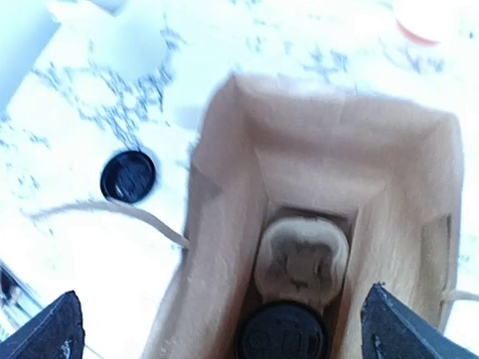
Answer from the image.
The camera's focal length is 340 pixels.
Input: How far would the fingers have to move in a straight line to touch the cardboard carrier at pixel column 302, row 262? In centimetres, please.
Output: It measures 32.7 centimetres.
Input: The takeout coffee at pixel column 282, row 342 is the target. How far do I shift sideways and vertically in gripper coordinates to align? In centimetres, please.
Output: In the gripper's frame, pointing the fingers straight at the takeout coffee at pixel column 282, row 342 calls for a shift of 5.2 centimetres to the right and 17.3 centimetres down.
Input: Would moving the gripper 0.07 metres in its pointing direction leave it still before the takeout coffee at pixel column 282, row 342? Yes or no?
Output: Yes
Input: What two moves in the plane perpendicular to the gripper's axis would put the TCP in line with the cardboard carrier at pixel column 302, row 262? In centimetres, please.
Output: You'd move 10.1 centimetres to the right and 21.5 centimetres down.
